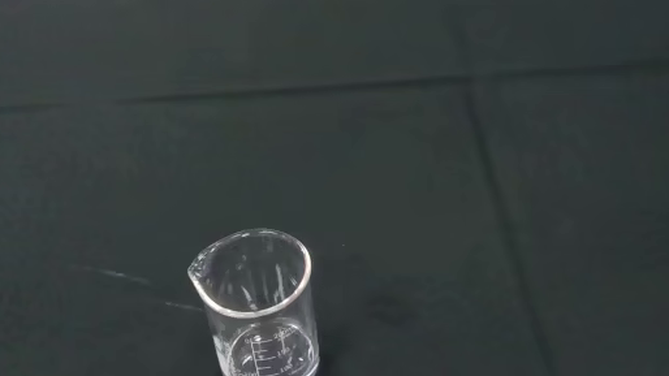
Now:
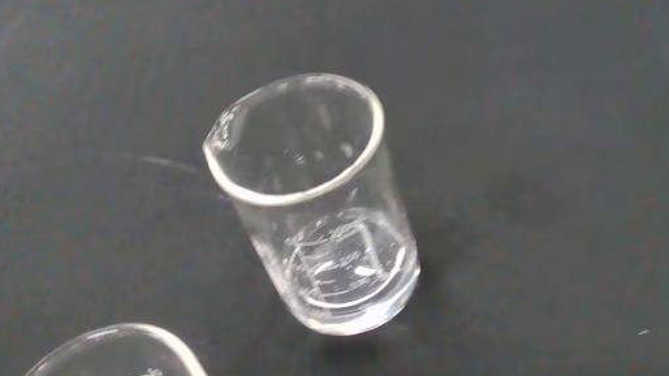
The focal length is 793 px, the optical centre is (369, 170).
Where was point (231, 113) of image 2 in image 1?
[205, 254]
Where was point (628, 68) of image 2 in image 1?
[454, 221]
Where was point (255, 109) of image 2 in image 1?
[222, 251]
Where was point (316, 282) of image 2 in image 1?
[258, 368]
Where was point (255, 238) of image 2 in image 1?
[217, 338]
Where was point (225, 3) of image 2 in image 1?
[159, 147]
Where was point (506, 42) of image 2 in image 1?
[374, 195]
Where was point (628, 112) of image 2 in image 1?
[453, 252]
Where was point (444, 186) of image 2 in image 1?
[334, 300]
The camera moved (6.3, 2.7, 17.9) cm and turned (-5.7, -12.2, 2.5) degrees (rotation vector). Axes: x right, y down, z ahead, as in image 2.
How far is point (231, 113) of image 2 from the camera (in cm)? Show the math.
In image 1: (205, 254)
Lens distortion: small
Corrected for the turn = (205, 254) rotated by (5.7, 12.2, -2.5) degrees = (379, 177)
Disparity in x = 379 − 231 = 148 px
Pixels from centre = 379 − 369 = 10 px
Depth = (focal length × move right − pixels from centre × move ahead) / disparity = (793 × 6.3 − 10 × 17.9) / 148 = (4995.9 − 179) / 148 = 4816.9 / 148 = 32.5 cm
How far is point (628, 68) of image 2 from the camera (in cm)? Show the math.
In image 1: (454, 221)
Lens distortion: small
Corrected for the turn = (454, 221) rotated by (5.7, 12.2, -2.5) degrees = (632, 135)
Disparity in y = 135 − 68 = 67 px
Pixels from centre = 135 − 170 = -35 px
Depth = (focal length × move down − pixels from centre × move ahead) / disparity = (793 × 2.7 − (-35) × 17.9) / 67 = (2141.1 − (-626.5)) / 67 = 2767.6 / 67 = 41.3 cm
